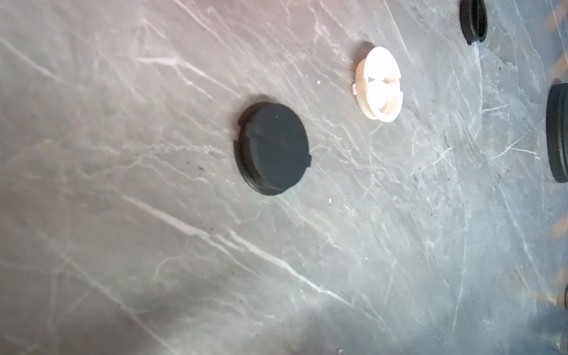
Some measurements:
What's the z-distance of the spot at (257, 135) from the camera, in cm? 13.0 cm
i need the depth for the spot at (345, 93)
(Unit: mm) 180 mm
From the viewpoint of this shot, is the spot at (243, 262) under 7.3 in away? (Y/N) Y
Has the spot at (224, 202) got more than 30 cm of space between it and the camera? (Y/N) N
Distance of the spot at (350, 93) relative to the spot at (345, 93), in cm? 0.4 cm
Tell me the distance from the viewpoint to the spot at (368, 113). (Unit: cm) 18.8 cm
